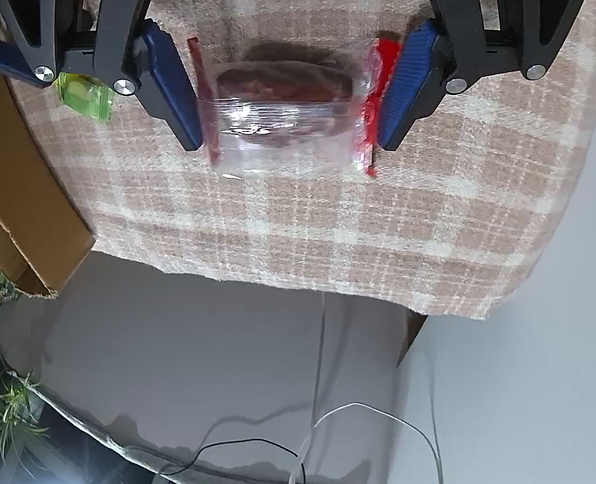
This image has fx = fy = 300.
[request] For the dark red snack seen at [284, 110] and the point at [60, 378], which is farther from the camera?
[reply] the point at [60, 378]
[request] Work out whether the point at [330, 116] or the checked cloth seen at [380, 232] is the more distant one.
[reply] the checked cloth seen at [380, 232]
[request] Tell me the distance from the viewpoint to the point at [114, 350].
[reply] ~57 cm
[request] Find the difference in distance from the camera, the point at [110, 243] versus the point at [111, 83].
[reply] ~16 cm
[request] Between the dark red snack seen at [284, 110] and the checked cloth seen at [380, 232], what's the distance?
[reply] ~8 cm
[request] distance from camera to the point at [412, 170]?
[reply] ~12 cm
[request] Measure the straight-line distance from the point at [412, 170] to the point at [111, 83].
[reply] ~12 cm
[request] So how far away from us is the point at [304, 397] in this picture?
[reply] ~51 cm
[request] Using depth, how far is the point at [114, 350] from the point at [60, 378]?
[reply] ~18 cm
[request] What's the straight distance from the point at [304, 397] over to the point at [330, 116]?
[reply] ~54 cm
